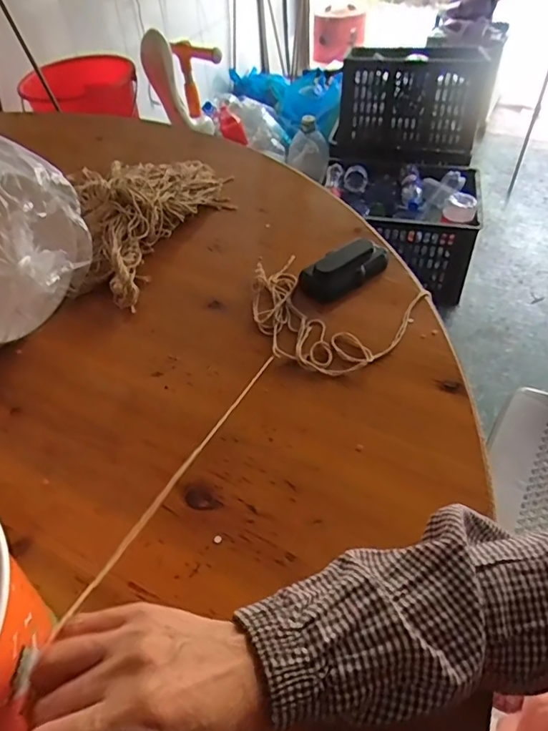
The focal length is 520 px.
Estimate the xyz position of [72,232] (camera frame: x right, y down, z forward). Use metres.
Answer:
(-0.210, -0.139, 0.539)

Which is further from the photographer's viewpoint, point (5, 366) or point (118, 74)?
point (118, 74)

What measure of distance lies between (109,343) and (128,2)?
5.582 feet

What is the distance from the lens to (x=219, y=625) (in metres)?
0.28

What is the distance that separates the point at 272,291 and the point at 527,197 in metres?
1.88

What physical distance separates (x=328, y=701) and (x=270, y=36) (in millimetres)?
2520

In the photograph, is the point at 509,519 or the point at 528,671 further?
the point at 509,519

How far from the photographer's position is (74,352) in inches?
20.78

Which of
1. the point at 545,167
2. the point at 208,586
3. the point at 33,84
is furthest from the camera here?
the point at 545,167

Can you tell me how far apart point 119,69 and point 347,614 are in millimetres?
1446

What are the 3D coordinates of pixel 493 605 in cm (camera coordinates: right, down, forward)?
(12.3, 13.5, 29.1)

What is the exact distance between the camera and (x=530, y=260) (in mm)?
1779

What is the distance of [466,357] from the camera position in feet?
4.87

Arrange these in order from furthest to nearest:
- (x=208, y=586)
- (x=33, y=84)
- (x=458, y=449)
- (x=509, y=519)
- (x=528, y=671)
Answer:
(x=33, y=84) → (x=509, y=519) → (x=458, y=449) → (x=208, y=586) → (x=528, y=671)

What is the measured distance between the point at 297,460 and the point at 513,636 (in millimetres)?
198

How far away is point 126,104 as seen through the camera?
4.560 ft

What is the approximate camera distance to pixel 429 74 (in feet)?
4.92

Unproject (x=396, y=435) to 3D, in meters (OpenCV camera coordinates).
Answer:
(0.107, 0.061, 0.451)

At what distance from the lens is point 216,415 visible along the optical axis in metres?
0.47

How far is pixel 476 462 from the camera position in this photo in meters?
0.42

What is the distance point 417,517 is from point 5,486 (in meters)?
0.33

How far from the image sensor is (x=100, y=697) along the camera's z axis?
0.22 m

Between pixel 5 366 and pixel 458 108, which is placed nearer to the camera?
pixel 5 366
